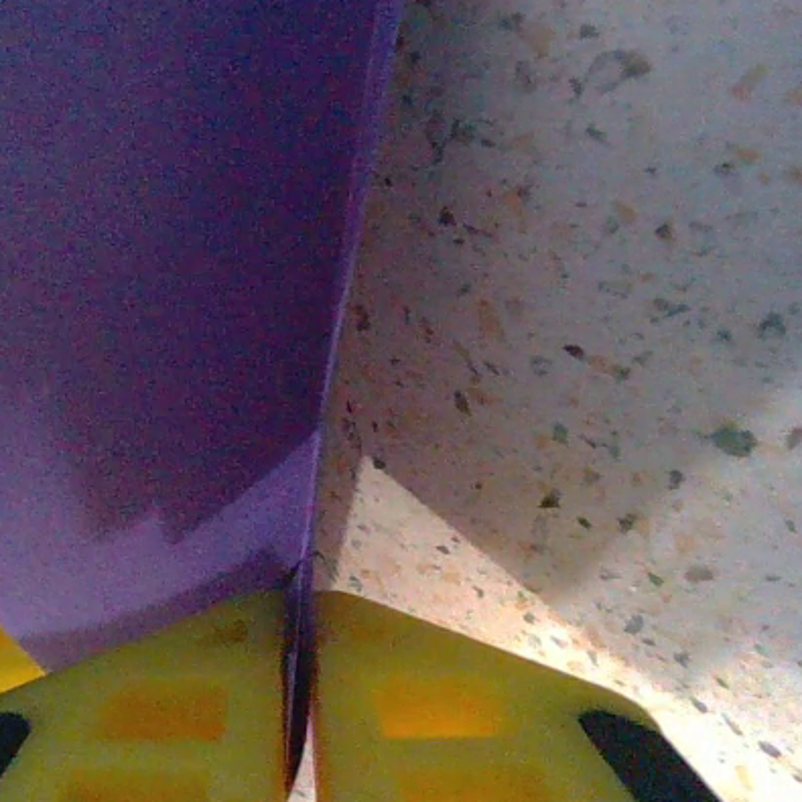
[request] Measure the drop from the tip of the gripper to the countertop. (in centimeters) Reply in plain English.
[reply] I'd estimate 2.6 cm.
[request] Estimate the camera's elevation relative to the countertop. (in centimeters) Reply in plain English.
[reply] It's 7.5 cm up.
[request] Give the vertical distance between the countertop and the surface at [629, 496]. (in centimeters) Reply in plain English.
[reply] It's 0.0 cm up.
